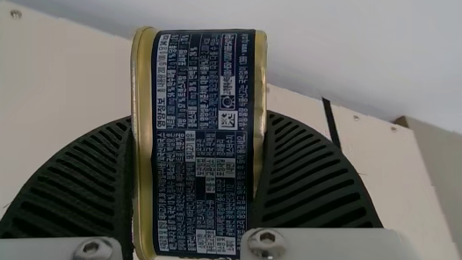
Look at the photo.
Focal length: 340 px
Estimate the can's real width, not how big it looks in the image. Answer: To grasp the can, the gripper must open about 43 millimeters.
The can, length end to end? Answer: The physical length of the can comes to roughly 78 millimeters.
